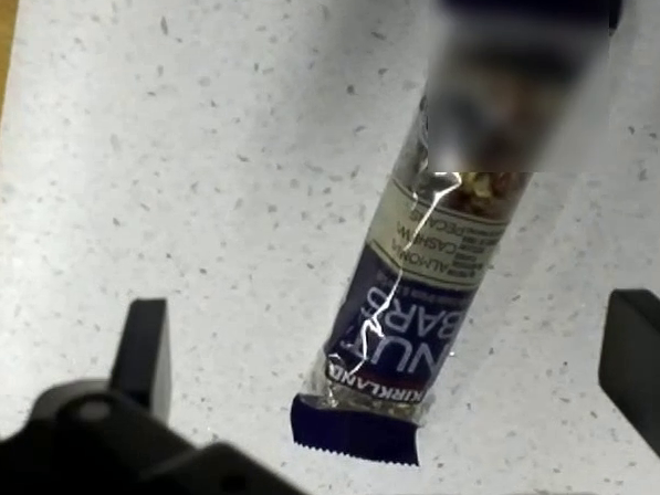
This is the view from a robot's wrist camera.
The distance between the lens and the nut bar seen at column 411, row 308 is two hundred thirty-six millimetres.
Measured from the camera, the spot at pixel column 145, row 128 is two hundred thirty-one millimetres away.
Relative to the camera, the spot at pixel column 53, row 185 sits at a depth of two hundred thirty-nine millimetres.
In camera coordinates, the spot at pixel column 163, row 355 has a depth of one hundred forty millimetres.
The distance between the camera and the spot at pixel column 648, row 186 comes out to two hundred forty millimetres.
